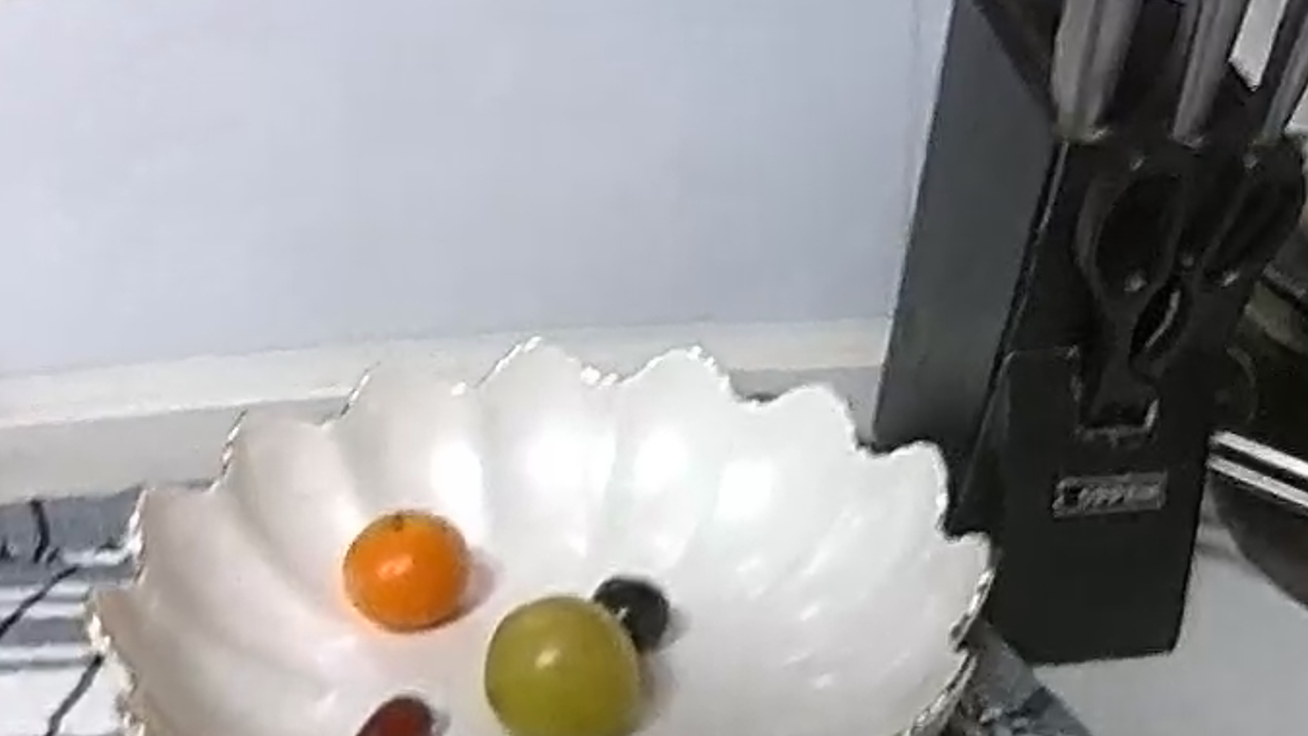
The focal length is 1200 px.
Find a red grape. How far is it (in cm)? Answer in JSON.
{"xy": [394, 731], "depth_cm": 36.3}
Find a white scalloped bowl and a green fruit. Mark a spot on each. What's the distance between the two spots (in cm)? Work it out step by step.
White scalloped bowl: at (716, 454), depth ≈ 46.3 cm
Green fruit: at (562, 674), depth ≈ 35.4 cm
Gap in the image plane ≈ 9.1 cm
Depth gap = 46.3 - 35.4 = 10.9 cm
Straight-line distance = sqrt(gap in the image plane^2 + depth gap^2) = sqrt(9.1^2 + 10.9^2) = 14.2 cm
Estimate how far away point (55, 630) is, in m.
0.440
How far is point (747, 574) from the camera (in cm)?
43.9
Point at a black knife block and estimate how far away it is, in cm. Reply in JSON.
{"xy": [1084, 299], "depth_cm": 34.3}
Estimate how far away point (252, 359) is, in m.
0.524
